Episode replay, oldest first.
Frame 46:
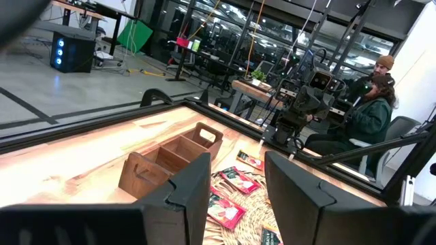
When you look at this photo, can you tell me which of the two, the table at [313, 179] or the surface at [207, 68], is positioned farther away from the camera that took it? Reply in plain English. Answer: The surface at [207, 68] is the more distant one.
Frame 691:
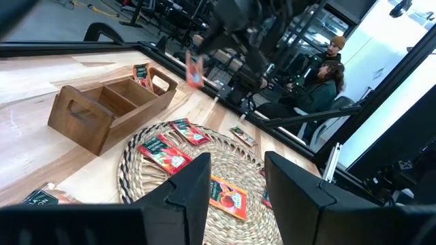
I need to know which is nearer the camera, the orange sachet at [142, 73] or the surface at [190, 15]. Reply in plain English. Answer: Pretty sure it's the orange sachet at [142, 73].
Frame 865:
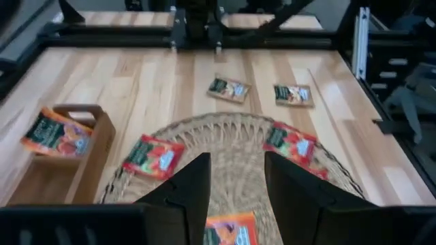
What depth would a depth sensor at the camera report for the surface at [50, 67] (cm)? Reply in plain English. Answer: That's 49 cm.
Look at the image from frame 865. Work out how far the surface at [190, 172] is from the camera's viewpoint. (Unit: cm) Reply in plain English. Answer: The surface at [190, 172] sits about 8 cm away.
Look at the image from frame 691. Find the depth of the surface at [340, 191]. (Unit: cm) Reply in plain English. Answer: 7 cm.
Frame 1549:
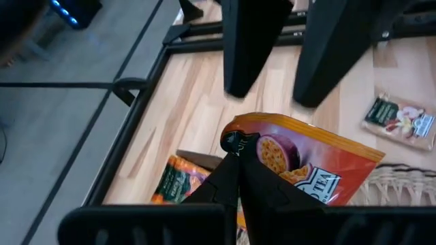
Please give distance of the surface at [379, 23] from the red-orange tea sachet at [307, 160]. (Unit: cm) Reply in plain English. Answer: That's roughly 6 cm.
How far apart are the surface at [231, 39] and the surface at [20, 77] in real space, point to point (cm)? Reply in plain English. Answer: Estimated: 395 cm.
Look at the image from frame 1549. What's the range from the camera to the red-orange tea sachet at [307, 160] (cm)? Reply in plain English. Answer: Close to 11 cm.
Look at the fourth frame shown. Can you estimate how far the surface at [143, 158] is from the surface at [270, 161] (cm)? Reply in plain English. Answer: They're about 34 cm apart.
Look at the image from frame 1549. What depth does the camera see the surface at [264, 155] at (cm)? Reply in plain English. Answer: The camera is 11 cm from the surface at [264, 155].
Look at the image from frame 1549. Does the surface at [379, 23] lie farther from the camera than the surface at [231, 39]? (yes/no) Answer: no
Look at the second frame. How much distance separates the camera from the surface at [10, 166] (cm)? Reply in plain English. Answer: 22 cm from the camera.
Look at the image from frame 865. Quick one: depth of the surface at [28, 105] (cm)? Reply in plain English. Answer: Looks like 41 cm.
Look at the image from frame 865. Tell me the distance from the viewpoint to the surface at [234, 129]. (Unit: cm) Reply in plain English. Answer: The depth is 38 cm.
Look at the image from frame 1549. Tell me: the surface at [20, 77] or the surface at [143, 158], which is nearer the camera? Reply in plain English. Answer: I'd say the surface at [143, 158].
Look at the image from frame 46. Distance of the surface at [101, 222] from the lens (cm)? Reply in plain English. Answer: Roughly 4 cm from the viewpoint.
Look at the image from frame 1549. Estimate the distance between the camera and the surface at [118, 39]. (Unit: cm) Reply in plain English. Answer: Approximately 254 cm.
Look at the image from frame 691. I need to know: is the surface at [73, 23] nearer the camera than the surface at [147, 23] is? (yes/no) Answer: yes
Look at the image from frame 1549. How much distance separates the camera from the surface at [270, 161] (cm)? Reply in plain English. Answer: Looks like 11 cm.
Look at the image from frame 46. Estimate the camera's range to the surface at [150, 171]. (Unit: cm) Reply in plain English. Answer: Its depth is about 32 cm.
